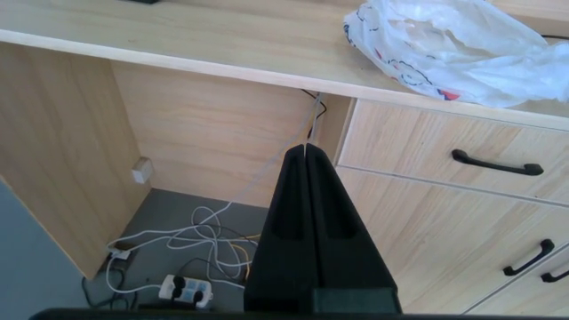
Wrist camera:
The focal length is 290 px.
**Question:** is pixel (x=18, y=274) behind pixel (x=226, y=20) depth-wise
Answer yes or no.
**Answer:** Yes.

**Question:** Let me know the depth of the bag at pixel (x=453, y=40). I need it in mm.
**Answer:** The camera sees the bag at pixel (x=453, y=40) at a depth of 507mm.

**Question:** Which is farther from the spot the photo was taken from, pixel (x=26, y=242) or pixel (x=542, y=76)?
**Answer:** Of pixel (x=26, y=242) and pixel (x=542, y=76), the one farther from the camera is pixel (x=26, y=242).

**Question:** hey which is further back, pixel (x=186, y=242) or pixel (x=468, y=60)
**Answer:** Between pixel (x=186, y=242) and pixel (x=468, y=60), the object deeper in the scene is pixel (x=186, y=242).

**Question:** How far does pixel (x=267, y=164) lie from the point of view of this shot? I need it in mm.
**Answer:** The camera is separated from pixel (x=267, y=164) by 1159mm.

**Question:** How far off is pixel (x=226, y=20) from the bag at pixel (x=453, y=40)? I need it in mm.
**Answer:** Going straight from the bag at pixel (x=453, y=40) to pixel (x=226, y=20) covers 394mm.

**Question:** dist pixel (x=186, y=242) to pixel (x=26, y=242)? I need it in mm.
**Answer:** distance from pixel (x=186, y=242) to pixel (x=26, y=242) is roughly 631mm

